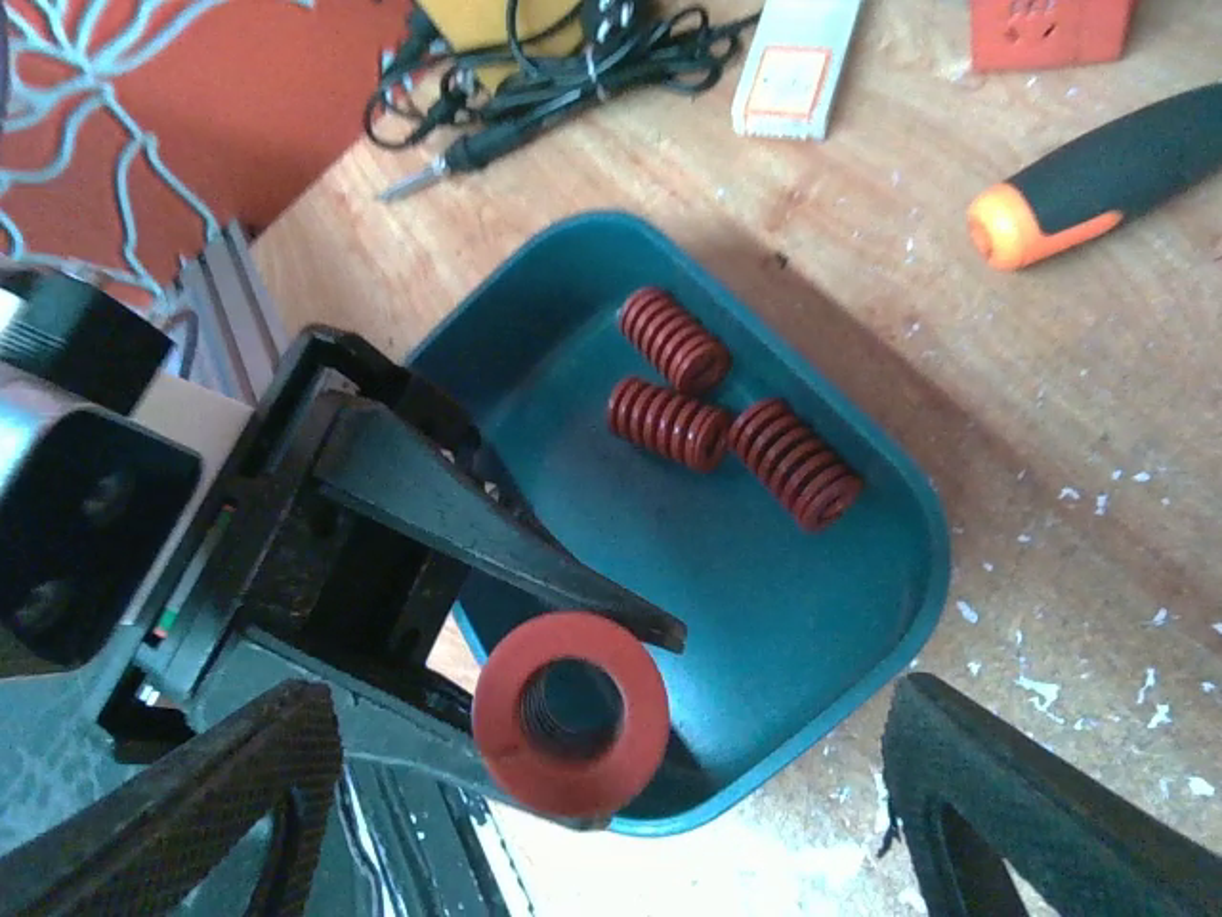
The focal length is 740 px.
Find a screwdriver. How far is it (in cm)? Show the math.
Position in the image: (1110, 176)
Endpoints: (1083, 135), (1125, 221)
Size in pixels = sqrt((1125 - 1083)^2 + (221 - 135)^2) = 96 px
Real size: about 3.6 cm
Distance = focal length * real size / size in pixels = 740 * 3.6 / 96 = 27.8 cm
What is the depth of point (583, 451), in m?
0.371
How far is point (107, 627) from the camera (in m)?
0.124
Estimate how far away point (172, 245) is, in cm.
60.1
